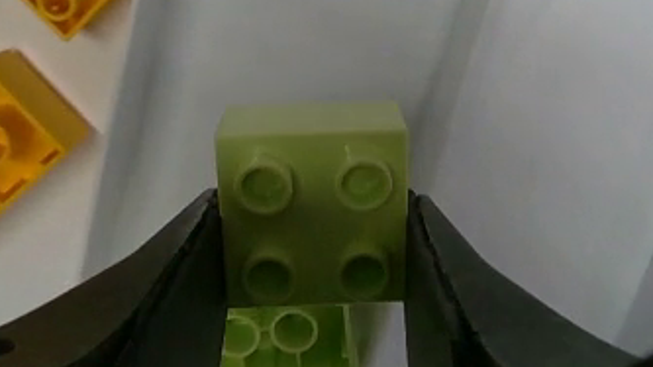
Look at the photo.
Question: If x runs from the photo's left edge rightward, is the square green lego located at (308, 175)'s x minus the translucent orange lego located at (0, 126)'s x positive?
Answer: yes

Question: If the square green lego located at (308, 175) were shoved sideways into the translucent orange lego located at (0, 126), which side of the square green lego located at (308, 175) would take the hit, left or right, as the camera sees it?
Answer: left

